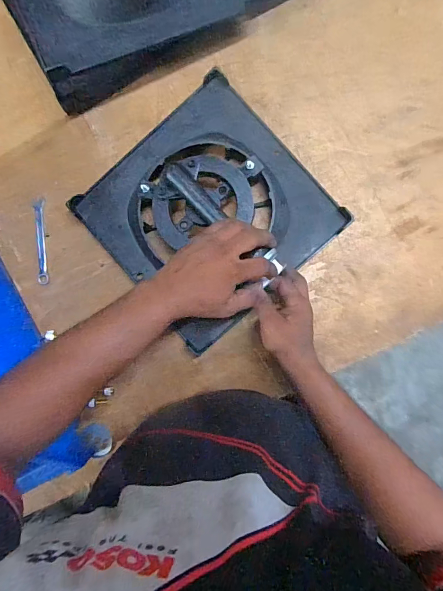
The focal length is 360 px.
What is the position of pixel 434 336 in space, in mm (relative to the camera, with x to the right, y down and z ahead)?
(782, 152, 1321)

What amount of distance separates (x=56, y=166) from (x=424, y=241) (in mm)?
578

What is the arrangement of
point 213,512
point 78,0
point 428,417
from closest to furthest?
point 213,512 → point 78,0 → point 428,417

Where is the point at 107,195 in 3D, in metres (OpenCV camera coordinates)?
(-0.172, -0.151, 0.542)

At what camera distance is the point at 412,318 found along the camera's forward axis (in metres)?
0.532

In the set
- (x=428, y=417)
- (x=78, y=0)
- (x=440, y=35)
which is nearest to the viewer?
(x=78, y=0)

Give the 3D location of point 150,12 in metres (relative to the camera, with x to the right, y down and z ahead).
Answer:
(-0.094, -0.372, 0.473)

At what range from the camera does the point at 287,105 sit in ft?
1.779

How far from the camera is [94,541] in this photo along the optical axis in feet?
0.692

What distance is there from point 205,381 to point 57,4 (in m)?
0.532

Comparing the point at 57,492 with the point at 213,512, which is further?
the point at 57,492

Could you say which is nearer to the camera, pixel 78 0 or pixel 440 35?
pixel 78 0

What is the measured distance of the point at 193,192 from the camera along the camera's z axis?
1.464 feet

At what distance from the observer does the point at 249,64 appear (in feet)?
1.787

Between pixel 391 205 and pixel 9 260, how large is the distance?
1.942ft

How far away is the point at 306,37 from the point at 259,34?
0.070 metres

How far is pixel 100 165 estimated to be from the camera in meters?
0.570

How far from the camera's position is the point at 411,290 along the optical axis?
531 millimetres

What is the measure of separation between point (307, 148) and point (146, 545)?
1.706ft

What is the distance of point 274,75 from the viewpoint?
1.779 feet

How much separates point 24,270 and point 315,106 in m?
0.515

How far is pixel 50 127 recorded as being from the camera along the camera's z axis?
0.582 metres

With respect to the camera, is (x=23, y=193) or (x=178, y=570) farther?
(x=23, y=193)
